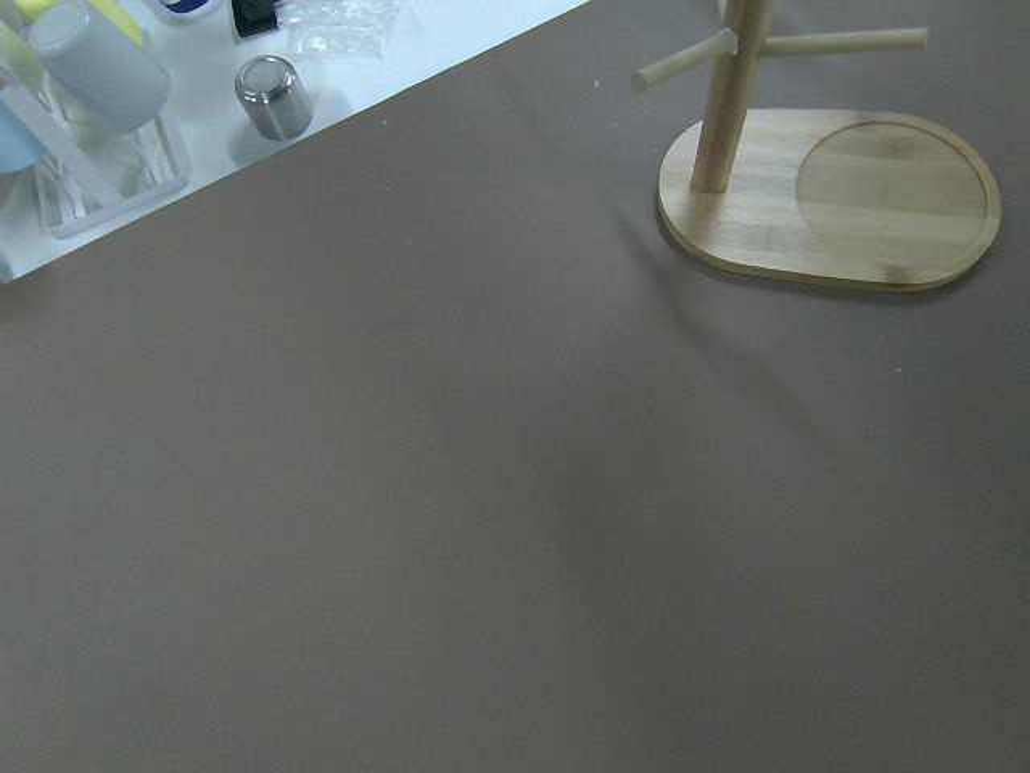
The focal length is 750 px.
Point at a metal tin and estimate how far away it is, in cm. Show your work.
Position in the image: (274, 97)
Opposite edges: (247, 112), (300, 84)
Apparent size = sqrt((300 - 247)**2 + (112 - 84)**2) = 60 px
Actual size ~ 5.3 cm
Distance from the camera = focal length * actual size / apparent size = 750 * 5.3 / 60 = 66.2 cm
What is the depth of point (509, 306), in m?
0.495
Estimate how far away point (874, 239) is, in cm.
48.2
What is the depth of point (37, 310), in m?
0.528
